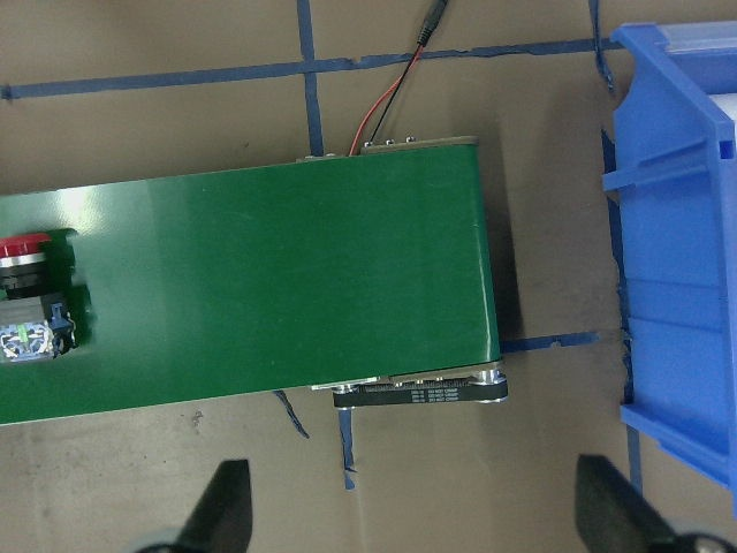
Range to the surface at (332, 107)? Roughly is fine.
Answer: I'd say 42 centimeters.
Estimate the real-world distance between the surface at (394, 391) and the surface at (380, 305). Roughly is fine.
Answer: Around 6 centimeters.
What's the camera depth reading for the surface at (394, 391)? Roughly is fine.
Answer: Somewhere near 38 centimeters.
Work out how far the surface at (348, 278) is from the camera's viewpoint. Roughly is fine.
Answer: I'd say 36 centimeters.
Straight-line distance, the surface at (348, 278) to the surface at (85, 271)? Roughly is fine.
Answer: My estimate is 17 centimeters.
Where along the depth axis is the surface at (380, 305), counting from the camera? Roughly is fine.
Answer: It's roughly 36 centimeters from the lens.
